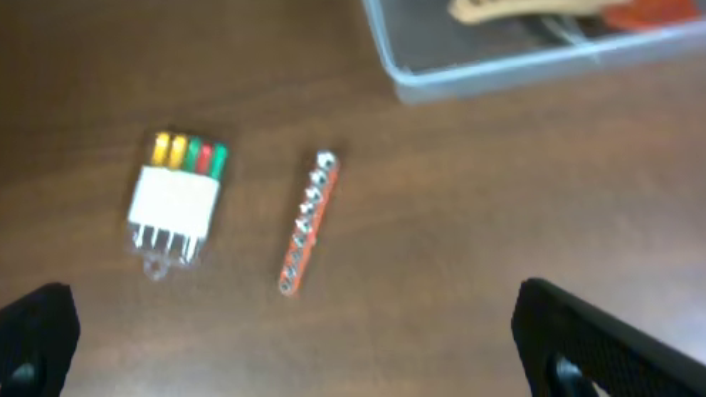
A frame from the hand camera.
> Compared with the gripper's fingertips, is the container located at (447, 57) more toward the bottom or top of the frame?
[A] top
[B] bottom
A
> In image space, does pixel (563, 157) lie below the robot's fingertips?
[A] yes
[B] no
B
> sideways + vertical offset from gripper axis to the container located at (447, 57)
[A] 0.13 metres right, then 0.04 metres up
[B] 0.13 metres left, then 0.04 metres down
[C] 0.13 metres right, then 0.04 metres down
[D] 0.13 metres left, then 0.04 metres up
C
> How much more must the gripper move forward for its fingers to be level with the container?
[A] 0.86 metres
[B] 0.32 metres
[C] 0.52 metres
B
